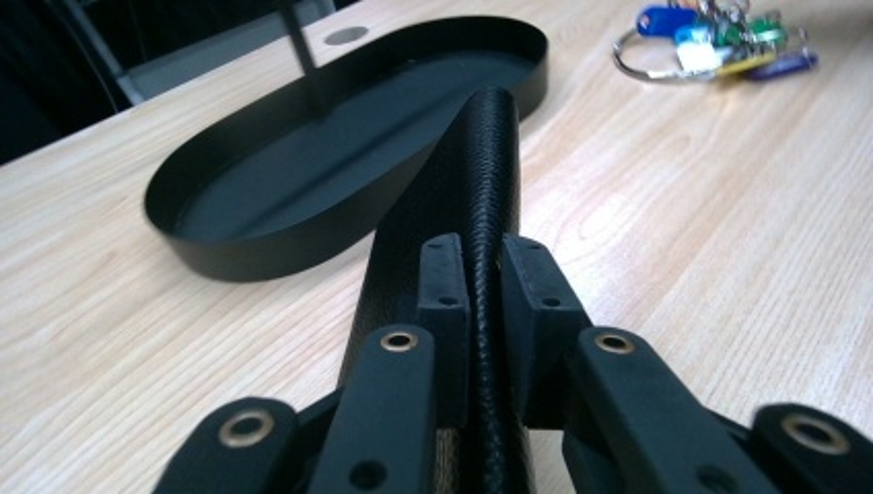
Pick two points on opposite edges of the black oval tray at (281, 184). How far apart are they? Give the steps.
Actual size ≈ 27.8 cm
Edge pixels: (171, 246), (547, 41)
Size in the image = √((547 - 171)² + (246 - 41)²) = 428 px
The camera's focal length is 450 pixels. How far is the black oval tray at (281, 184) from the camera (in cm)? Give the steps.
Distance from the camera = focal length · actual size / size in the image = 450 · 27.8 / 428 = 29.2 cm
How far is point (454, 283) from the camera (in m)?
0.086
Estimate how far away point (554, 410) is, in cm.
8.0
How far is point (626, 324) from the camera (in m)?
0.181
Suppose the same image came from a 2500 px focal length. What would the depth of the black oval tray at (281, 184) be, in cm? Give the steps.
Distance from the camera = focal length · actual size / size in the image = 2500 · 27.8 / 428 = 162.4 cm
